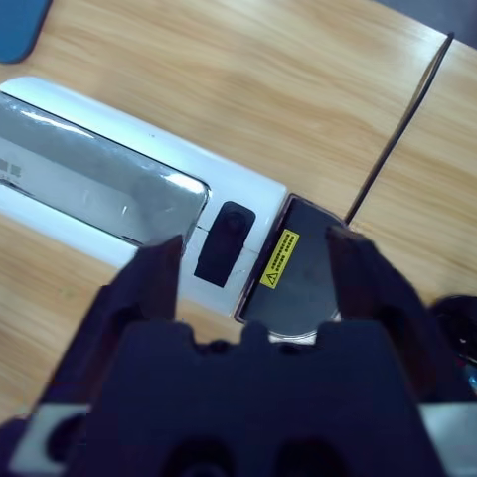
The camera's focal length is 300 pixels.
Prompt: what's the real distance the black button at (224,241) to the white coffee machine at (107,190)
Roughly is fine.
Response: Around 73 millimeters.

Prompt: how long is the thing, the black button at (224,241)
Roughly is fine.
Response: Around 48 millimeters.

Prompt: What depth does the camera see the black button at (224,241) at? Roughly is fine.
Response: Around 167 millimeters.

